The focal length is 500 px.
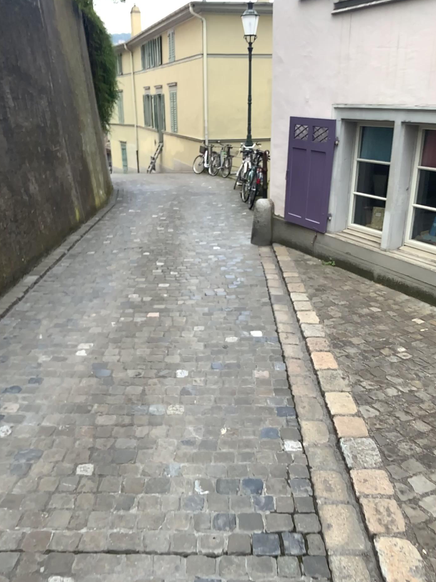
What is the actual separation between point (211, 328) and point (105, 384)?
1.04 meters

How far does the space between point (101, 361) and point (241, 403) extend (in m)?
1.01

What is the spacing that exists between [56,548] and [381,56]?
4.32 m

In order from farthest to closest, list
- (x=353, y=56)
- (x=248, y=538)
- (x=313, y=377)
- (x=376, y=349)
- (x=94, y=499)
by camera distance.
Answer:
(x=353, y=56) > (x=376, y=349) > (x=313, y=377) > (x=94, y=499) > (x=248, y=538)

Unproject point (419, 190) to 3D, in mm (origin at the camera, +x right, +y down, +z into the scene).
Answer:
(1781, -890, 4417)

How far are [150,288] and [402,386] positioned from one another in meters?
2.51

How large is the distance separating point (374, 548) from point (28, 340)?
2691 millimetres

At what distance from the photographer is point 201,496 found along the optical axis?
2.08m

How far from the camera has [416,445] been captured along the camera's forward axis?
2.37 metres

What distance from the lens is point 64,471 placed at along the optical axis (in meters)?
2.22

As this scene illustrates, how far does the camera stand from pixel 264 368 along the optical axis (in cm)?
317

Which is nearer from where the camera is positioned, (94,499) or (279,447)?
(94,499)

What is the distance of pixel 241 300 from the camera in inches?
171

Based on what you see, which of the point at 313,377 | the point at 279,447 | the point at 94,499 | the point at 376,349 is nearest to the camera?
the point at 94,499

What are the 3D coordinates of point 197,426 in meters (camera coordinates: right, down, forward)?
(-0.11, 0.69, 2.56)

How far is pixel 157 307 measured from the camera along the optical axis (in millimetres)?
4172

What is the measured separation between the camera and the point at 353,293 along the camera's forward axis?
4.42 m

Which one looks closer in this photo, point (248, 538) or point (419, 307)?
point (248, 538)

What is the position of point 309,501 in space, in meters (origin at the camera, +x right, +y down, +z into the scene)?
(0.37, 0.86, 2.06)

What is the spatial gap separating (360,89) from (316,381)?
2.97 m

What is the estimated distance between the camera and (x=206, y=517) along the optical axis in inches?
77.7

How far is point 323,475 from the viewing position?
2209 mm

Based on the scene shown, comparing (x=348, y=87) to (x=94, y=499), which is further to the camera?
(x=348, y=87)
